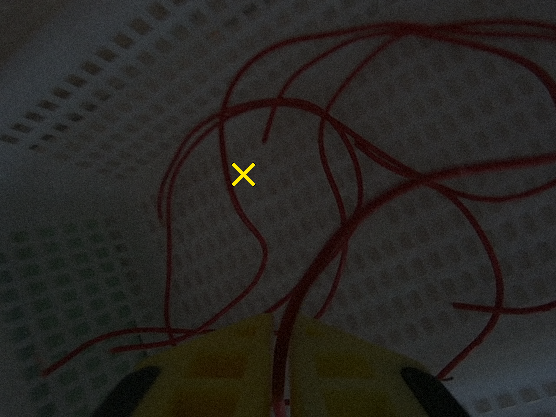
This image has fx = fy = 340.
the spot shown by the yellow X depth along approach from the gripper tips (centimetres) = 13.6
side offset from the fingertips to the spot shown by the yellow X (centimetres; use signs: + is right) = -2.4
